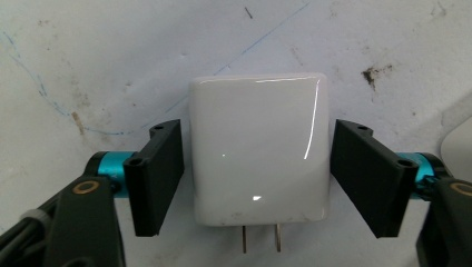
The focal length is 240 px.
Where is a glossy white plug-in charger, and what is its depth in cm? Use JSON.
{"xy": [259, 114], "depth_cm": 7.7}
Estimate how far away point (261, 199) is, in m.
0.078
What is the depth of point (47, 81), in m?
0.103
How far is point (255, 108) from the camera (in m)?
0.078
